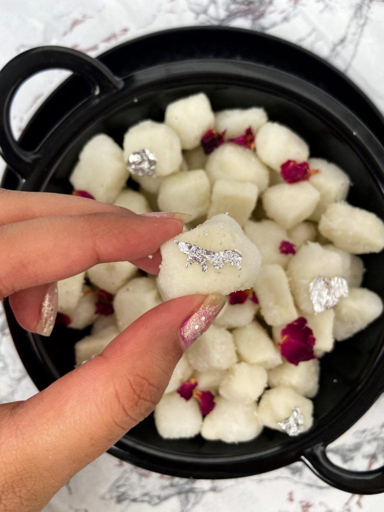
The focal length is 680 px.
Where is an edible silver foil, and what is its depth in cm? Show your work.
Pixel: (209, 256)
Endpoints: (178, 249), (240, 261)
Size in the image = sqrt((240 - 178)**2 + (261 - 249)**2) = 63 px
Physical size ~ 1.9 cm
Distance = focal length * physical size / size in the image = 680 * 1.9 / 63 = 20.5 cm
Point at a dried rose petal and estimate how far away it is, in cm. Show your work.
Pixel: (297, 341)
Endpoints: (296, 365), (297, 318)
Size in the image = sqrt((297 - 296)**2 + (365 - 318)**2) = 47 px
Physical size ~ 1.8 cm
Distance = focal length * physical size / size in the image = 680 * 1.8 / 47 = 26.0 cm
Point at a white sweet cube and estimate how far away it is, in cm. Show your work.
Pixel: (213, 276)
Endpoints: (159, 274), (256, 248)
Size in the image = sqrt((256 - 159)**2 + (274 - 248)**2) = 100 px
Physical size ~ 3.1 cm
Distance = focal length * physical size / size in the image = 680 * 3.1 / 100 = 21.1 cm
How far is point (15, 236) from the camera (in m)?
0.205
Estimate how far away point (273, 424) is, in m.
0.265
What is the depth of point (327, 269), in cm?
25.9
